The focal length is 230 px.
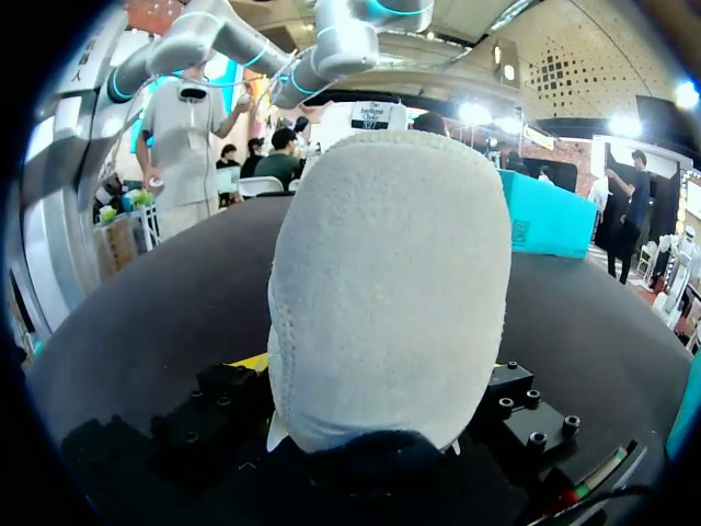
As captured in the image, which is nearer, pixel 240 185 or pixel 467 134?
pixel 240 185

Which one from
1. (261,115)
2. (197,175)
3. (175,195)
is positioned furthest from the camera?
(261,115)

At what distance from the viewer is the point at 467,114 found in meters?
4.582

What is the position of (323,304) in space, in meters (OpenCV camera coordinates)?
(-0.010, 0.008, 0.052)

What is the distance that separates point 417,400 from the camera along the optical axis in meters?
0.051

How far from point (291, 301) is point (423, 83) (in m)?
6.832

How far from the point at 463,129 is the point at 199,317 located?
6.465 metres

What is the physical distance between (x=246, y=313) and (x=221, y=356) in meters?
0.051

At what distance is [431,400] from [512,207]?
380 millimetres

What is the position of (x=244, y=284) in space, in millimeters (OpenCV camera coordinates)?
(-127, 16, 219)

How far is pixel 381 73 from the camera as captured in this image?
4574mm

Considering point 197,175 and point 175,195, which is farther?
point 197,175

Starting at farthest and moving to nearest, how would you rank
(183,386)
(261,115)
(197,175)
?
(261,115) → (197,175) → (183,386)

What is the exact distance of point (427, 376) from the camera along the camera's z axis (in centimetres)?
5.2

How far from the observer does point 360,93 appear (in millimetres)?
5076

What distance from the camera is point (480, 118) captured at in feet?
14.718

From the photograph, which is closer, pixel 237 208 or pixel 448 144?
pixel 448 144

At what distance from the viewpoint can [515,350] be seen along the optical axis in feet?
0.486

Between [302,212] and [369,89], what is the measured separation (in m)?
6.918

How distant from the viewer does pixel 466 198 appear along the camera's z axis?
5.1 centimetres

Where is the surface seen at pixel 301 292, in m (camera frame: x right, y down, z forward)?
(-0.015, 0.005, 0.054)

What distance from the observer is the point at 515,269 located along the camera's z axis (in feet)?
0.952

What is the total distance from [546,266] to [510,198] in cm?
13.1
